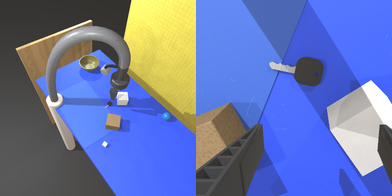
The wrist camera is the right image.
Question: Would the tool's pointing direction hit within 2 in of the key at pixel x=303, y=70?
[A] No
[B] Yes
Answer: [B] Yes

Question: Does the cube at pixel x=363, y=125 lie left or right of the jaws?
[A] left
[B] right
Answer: [B] right

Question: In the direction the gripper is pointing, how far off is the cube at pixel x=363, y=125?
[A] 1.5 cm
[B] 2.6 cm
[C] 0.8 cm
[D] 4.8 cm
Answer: [D] 4.8 cm

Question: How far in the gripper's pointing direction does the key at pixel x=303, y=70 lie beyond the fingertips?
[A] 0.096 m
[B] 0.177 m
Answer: [A] 0.096 m

